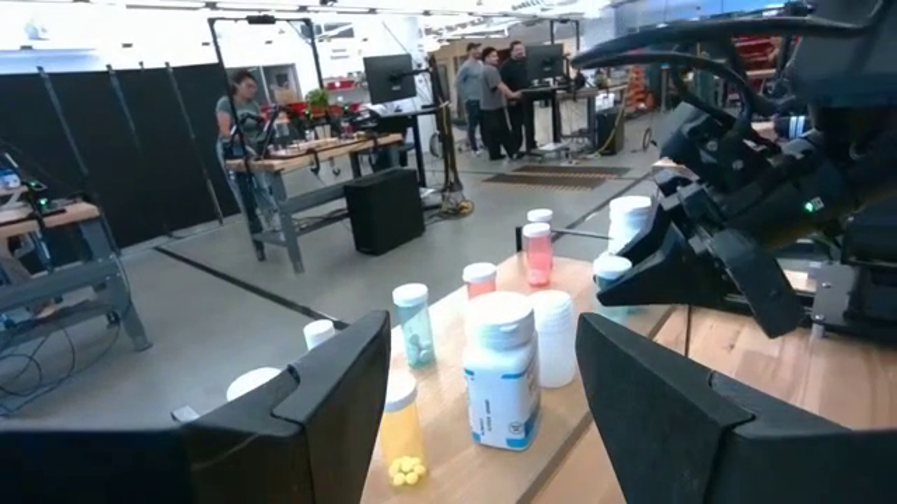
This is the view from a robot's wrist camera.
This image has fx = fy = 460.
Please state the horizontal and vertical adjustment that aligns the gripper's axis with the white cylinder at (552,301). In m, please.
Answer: 0.056 metres to the right, then 0.076 metres down
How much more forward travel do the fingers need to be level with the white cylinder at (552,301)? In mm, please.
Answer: 176 millimetres
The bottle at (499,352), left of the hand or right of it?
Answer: Right
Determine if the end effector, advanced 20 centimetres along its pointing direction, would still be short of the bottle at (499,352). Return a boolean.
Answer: False
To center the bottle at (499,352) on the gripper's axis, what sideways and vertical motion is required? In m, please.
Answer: 0.015 metres to the right, then 0.077 metres down
